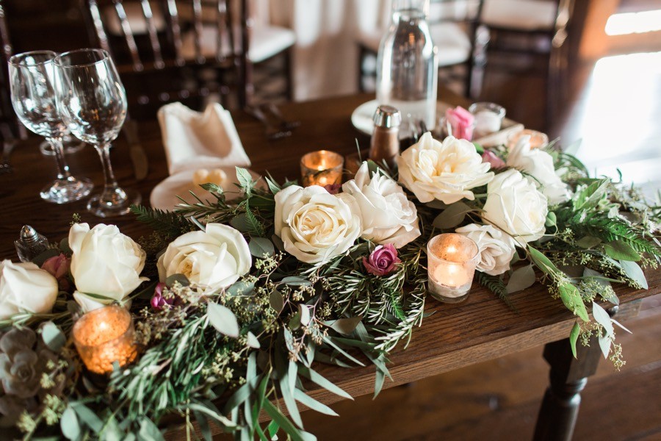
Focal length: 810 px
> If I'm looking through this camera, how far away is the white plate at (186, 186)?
I'd estimate 1010 mm.
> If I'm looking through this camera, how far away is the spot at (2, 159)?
I'd estimate 1116 mm.
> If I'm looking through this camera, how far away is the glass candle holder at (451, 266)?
I'd estimate 812 mm.
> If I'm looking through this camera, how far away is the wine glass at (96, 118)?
I'd estimate 952 mm.
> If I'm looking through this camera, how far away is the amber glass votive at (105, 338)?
I'd estimate 723 mm.
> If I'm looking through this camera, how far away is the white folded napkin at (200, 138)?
I'd estimate 1130 mm.
